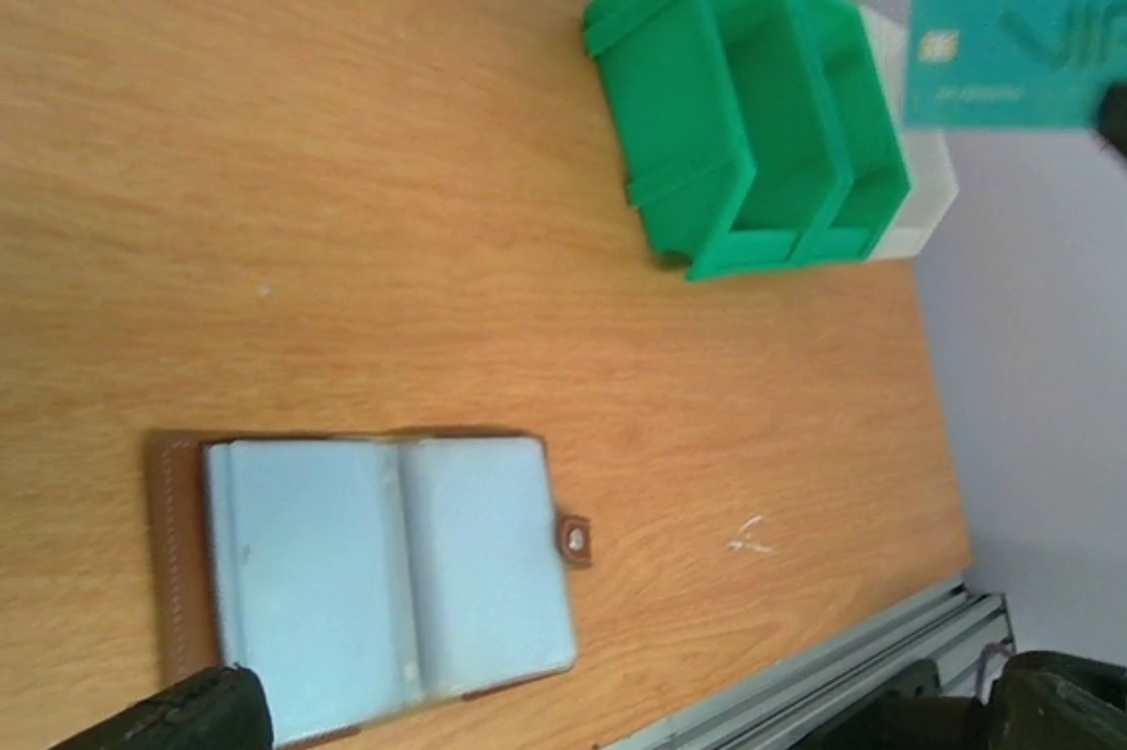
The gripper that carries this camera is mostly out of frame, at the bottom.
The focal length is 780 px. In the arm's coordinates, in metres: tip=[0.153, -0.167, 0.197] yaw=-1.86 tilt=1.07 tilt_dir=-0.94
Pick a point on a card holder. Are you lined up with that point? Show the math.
Card holder: at (374, 574)
Where the gripper would land if lowered straight down: (126, 694)
Gap right in the picture ≈ 0.067 m
Gap up in the picture ≈ 0.042 m
Picture right, in the arm's axes = (cos(yaw), sin(yaw)) = (cos(-1.86), sin(-1.86)) = (-0.285, -0.958)
Picture up, in the arm's axes = (-sin(yaw), cos(yaw)) = (0.958, -0.285)
Move = gap right · picture right + gap up · picture up = 0.067 · (-0.285, -0.958) + 0.042 · (0.958, -0.285) = (0.021, -0.076) m
Target = tip + move = (0.153, -0.167) + (0.021, -0.076) = (0.174, -0.243) m
Distance to move = √(0.021² + (-0.076)²) = 0.079 m
Lined up (within 0.02 m)? 0.079 ≥ 0.02, so no
